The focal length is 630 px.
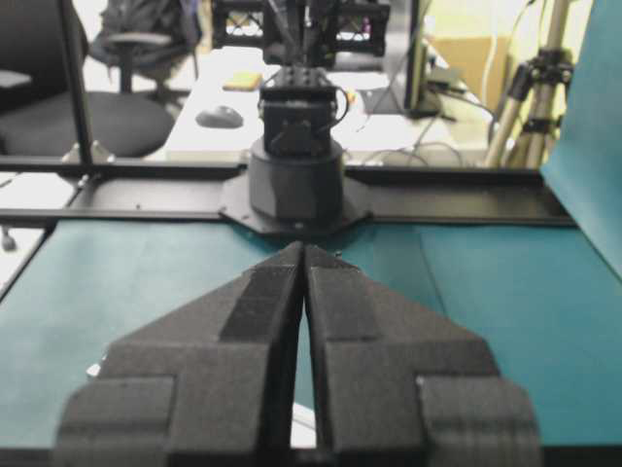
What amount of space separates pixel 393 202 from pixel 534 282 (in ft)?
0.764

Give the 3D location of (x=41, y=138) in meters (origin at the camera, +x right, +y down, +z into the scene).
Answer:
(-0.679, -0.266, 1.614)

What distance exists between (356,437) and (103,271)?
669 mm

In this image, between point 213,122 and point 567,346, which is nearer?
point 567,346

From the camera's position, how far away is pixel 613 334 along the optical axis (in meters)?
0.621

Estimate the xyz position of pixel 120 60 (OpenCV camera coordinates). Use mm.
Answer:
(-624, -610, 2119)

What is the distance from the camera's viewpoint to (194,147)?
114.9 centimetres

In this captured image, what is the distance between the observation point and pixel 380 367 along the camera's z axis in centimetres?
7.7

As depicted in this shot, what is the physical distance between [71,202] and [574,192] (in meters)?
0.660

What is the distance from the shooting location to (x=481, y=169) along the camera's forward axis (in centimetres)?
92.3

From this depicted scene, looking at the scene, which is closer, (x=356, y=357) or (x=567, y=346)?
(x=356, y=357)

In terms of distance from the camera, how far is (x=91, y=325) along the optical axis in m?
0.615

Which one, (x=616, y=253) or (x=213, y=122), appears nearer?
(x=616, y=253)

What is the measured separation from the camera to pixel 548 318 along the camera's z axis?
64.1cm

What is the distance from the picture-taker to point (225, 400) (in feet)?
0.233

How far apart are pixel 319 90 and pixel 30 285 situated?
36.6 cm

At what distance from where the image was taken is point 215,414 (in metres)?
0.069

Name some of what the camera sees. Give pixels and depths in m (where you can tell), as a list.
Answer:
- white desk [215,131]: 1.221 m
- tripod [530,92]
- office chair [118,108]: 1.923 m
